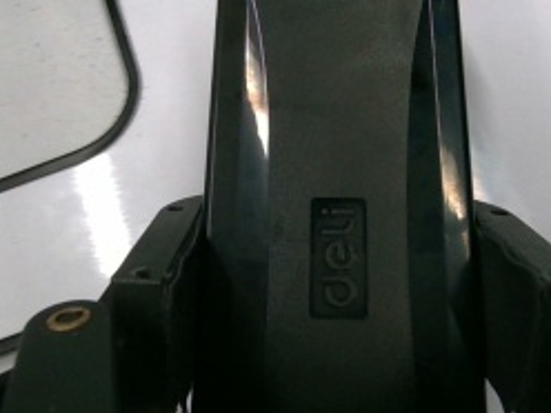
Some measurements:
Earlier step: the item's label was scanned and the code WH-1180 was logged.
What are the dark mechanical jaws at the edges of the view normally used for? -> They are normally used for gripping and holding objects.
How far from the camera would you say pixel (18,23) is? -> About 13.9 cm from the camera.
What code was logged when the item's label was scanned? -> The logged code was WH-1180.
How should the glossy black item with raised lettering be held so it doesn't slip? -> Firmly and evenly by its sides
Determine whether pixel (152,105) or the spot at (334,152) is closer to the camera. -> Pretty sure it's the spot at (334,152).
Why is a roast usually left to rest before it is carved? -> So it keeps more of its juices
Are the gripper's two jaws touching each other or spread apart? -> The two jaws are spread apart.
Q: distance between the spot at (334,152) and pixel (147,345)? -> Looks like 4.1 cm.
